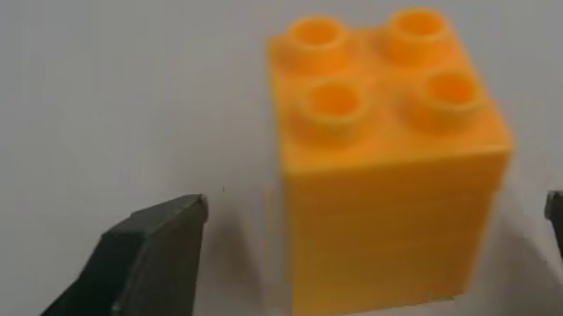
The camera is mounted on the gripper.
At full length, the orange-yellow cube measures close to 2 inches.
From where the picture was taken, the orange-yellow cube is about 3 inches away.
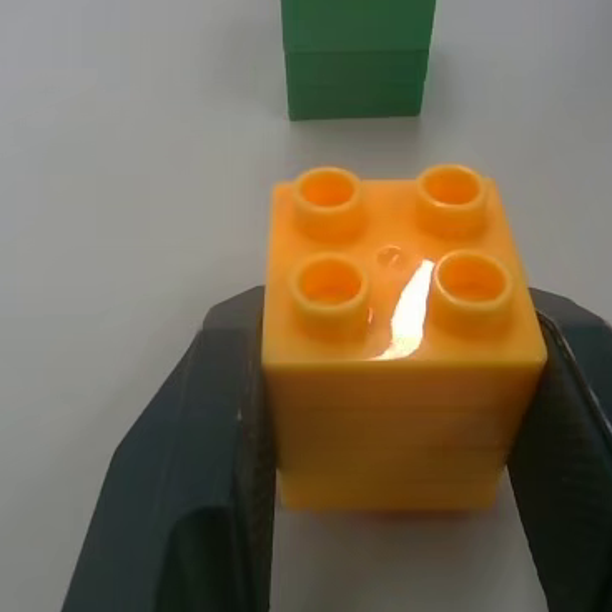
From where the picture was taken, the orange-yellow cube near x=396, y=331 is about 3 inches away.
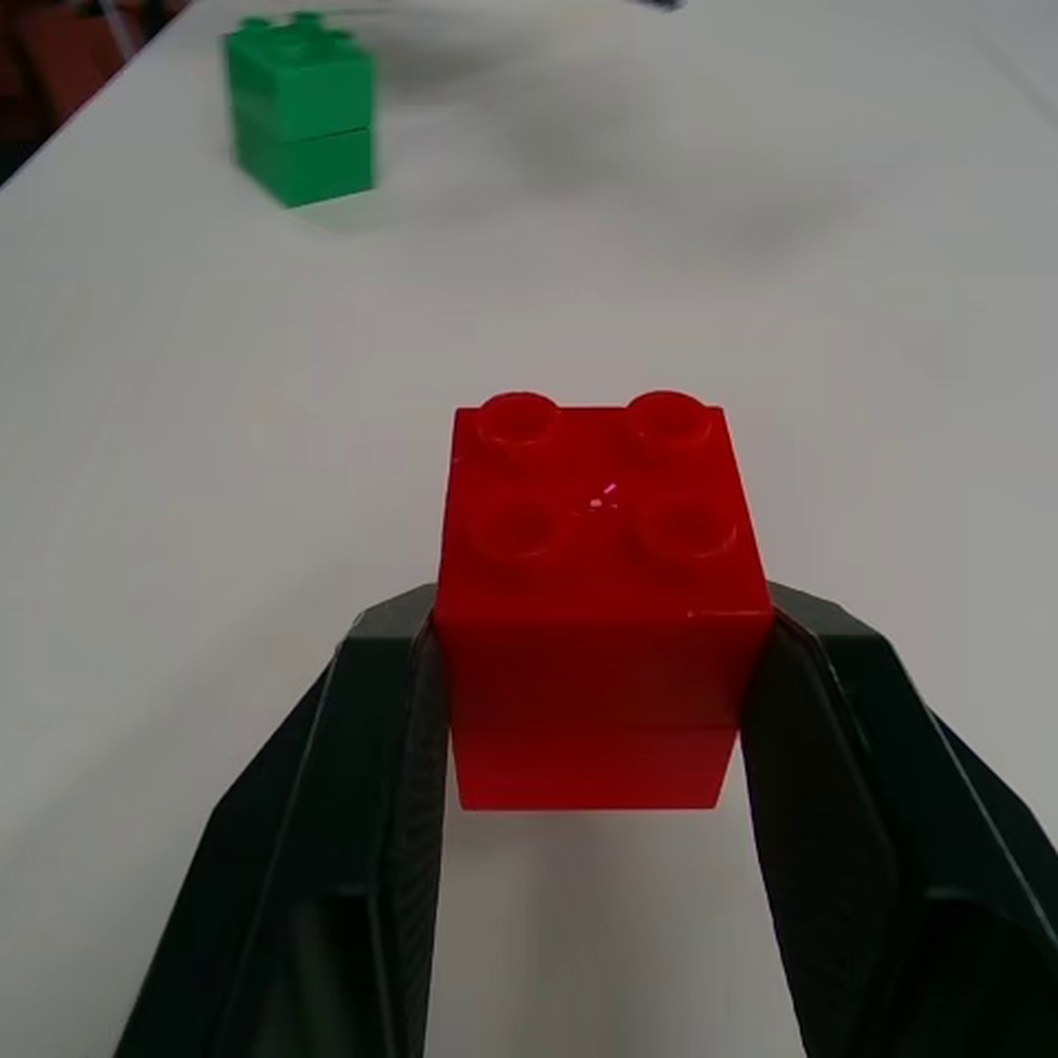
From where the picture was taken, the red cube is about 3 inches away.
